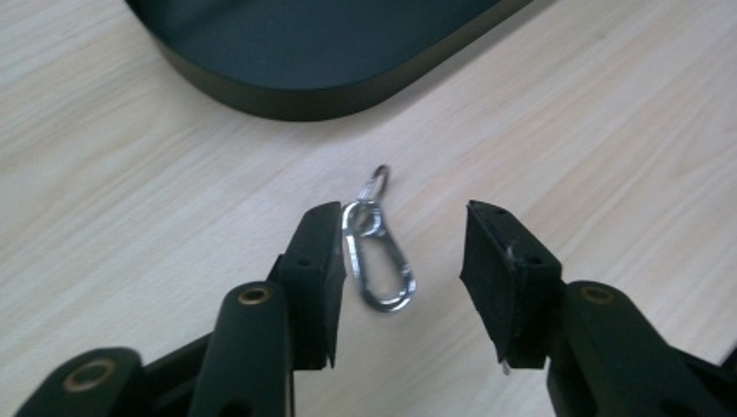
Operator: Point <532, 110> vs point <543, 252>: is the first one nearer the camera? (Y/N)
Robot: N.
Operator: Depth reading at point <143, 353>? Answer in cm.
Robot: In camera coordinates, point <143, 353> has a depth of 14.6 centimetres.
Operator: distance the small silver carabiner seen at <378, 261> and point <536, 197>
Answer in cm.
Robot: The Euclidean distance from the small silver carabiner seen at <378, 261> to point <536, 197> measures 8.1 centimetres.
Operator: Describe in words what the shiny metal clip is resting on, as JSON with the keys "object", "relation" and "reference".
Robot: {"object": "shiny metal clip", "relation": "on", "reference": "light wood-grain surface"}
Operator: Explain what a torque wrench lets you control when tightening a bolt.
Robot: It lets you tighten the bolt to a chosen amount of turning force.
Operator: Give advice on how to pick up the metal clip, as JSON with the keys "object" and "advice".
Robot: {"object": "metal clip", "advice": "Come down low and pinch it across its narrow width, closing slowly so the smooth metal does not slip."}
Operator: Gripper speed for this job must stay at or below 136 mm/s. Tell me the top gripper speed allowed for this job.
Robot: The gripper may move at up to 136 mm/s.
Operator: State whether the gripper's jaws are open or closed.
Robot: Open, with a gap between them
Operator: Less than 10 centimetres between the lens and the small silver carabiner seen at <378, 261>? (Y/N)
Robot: N.
